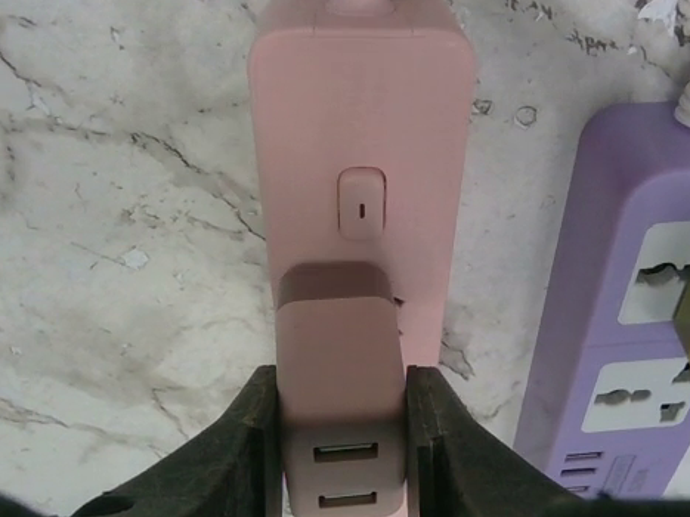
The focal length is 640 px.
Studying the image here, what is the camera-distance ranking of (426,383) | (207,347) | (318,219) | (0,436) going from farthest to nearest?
(0,436), (207,347), (318,219), (426,383)

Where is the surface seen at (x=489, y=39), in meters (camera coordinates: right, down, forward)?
(0.033, -0.050, 0.148)

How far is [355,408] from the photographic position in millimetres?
122

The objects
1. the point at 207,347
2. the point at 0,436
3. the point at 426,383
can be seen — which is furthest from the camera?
the point at 0,436

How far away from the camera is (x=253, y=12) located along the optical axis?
144 millimetres

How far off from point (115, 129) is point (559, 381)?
14.4 centimetres

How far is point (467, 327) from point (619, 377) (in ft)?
0.164

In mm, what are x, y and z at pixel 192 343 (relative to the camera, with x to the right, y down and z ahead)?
(-49, 28, 209)

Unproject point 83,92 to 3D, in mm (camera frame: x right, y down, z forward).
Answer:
(-60, -38, 154)

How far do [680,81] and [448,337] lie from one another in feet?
0.334

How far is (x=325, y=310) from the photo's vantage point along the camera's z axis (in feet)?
0.449

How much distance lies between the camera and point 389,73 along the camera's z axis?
12.4 cm

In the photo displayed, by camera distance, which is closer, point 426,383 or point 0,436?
point 426,383

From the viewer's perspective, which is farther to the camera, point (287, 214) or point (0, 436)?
point (0, 436)

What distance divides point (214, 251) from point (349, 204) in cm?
6.0

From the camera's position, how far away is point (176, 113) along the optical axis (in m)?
0.158

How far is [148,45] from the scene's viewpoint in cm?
14.8

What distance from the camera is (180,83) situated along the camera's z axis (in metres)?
0.153

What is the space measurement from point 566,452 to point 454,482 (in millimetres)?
146

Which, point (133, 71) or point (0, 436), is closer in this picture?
point (133, 71)

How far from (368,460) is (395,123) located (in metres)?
0.068

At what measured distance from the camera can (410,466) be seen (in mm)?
121

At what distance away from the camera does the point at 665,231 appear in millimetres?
147
